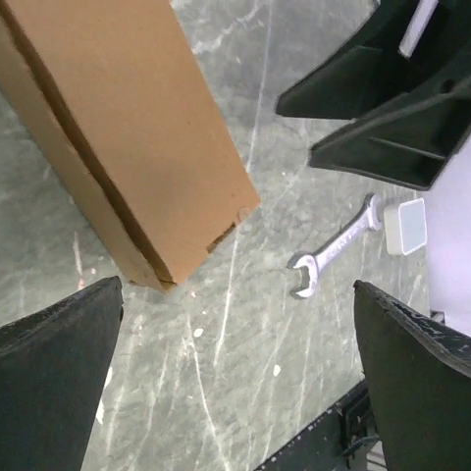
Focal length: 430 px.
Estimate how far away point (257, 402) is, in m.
0.364
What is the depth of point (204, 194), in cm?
25.3
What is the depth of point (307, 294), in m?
0.413
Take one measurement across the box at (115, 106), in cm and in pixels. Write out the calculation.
Real size ~ 10.1 cm
Edge pixels: (44, 153), (193, 55)
Apparent size = sqrt((193 - 44)**2 + (153 - 55)**2) = 178 px
